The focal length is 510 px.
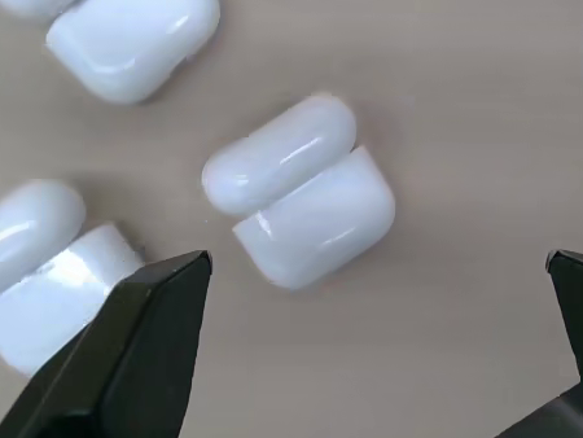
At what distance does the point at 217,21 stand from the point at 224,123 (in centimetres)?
3.1

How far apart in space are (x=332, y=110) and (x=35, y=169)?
93 mm

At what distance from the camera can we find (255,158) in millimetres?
143

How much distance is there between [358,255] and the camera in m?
0.168

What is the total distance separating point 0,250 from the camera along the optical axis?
142mm

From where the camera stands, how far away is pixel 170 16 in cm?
14.4

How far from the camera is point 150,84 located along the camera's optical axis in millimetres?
152

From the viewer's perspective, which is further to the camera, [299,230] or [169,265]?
[299,230]

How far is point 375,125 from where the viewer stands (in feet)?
0.559

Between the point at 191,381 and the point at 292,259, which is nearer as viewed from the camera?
the point at 191,381

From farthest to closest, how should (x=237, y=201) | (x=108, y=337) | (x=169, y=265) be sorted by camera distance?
(x=237, y=201)
(x=169, y=265)
(x=108, y=337)

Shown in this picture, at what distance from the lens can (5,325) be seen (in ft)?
0.483

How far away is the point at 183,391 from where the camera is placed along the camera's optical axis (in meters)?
0.084

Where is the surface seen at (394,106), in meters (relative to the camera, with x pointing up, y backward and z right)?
(0.037, -0.170, 0.035)

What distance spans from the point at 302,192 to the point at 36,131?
3.29 inches

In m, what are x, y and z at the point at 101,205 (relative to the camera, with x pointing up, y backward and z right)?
(0.004, -0.165, -0.059)

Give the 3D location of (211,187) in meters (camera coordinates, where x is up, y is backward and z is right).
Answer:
(0.009, -0.147, -0.022)

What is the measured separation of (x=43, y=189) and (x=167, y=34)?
2.16 inches

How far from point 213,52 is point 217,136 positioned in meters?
0.026

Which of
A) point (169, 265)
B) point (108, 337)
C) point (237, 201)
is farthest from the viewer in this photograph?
point (237, 201)

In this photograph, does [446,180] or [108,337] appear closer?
[108,337]

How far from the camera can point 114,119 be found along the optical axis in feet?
0.537

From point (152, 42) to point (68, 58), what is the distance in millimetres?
24
